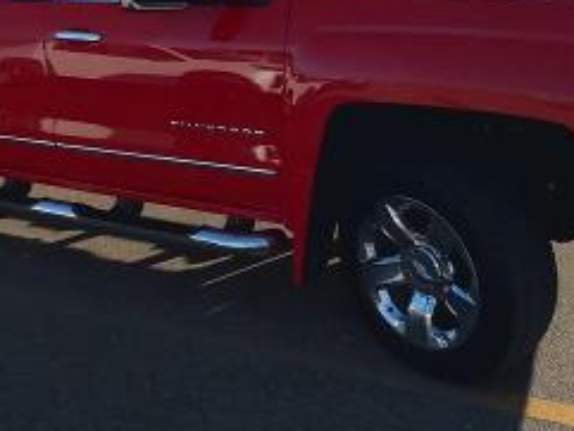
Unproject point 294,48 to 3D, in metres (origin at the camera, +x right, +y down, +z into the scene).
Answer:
(0.03, -0.66, 3.14)

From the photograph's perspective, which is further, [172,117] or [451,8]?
[172,117]

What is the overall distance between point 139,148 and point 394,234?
1261 millimetres

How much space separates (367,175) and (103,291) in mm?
1721

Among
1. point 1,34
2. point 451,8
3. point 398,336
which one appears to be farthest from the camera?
point 1,34

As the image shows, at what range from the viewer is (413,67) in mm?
2903

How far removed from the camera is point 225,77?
333 centimetres

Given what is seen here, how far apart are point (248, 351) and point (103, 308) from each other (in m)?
0.86

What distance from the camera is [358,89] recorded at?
302 centimetres

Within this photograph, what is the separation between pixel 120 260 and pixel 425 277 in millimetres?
2060

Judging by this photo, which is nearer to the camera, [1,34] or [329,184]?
[329,184]

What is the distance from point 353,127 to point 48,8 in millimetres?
1676

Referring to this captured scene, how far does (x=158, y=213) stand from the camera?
5.29m

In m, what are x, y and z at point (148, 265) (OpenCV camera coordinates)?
(-0.77, 0.27, 4.60)

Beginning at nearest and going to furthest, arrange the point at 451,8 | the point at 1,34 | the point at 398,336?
the point at 451,8 < the point at 398,336 < the point at 1,34

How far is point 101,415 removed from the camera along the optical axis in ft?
10.3

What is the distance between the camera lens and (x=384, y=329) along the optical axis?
3.45 m

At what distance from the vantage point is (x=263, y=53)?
3.21 metres

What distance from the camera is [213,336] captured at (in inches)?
148

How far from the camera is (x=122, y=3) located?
3.55 m

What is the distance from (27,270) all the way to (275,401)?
1988mm

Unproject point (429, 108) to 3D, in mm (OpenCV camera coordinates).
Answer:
(526, -397, 2973)

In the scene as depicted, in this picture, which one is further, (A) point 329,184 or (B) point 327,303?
(B) point 327,303
